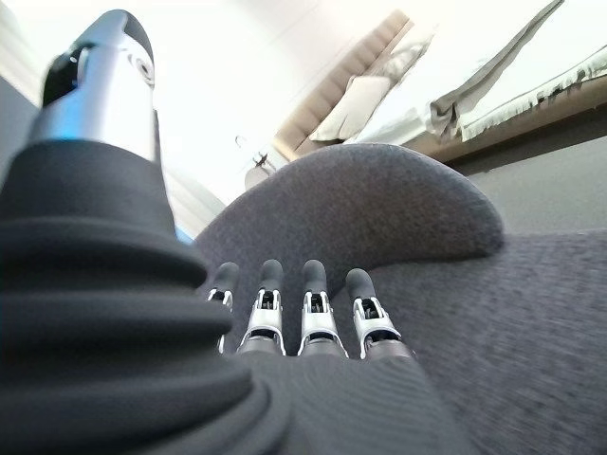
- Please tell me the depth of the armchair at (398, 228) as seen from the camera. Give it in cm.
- ~65.9 centimeters
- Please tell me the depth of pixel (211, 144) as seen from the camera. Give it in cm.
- ~204.6 centimeters
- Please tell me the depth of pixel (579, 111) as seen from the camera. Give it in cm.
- ~100.3 centimeters
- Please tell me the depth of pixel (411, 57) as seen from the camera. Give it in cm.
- ~236.9 centimeters
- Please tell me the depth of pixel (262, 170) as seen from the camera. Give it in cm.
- ~211.8 centimeters
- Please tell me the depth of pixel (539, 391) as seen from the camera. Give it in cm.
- ~33.8 centimeters
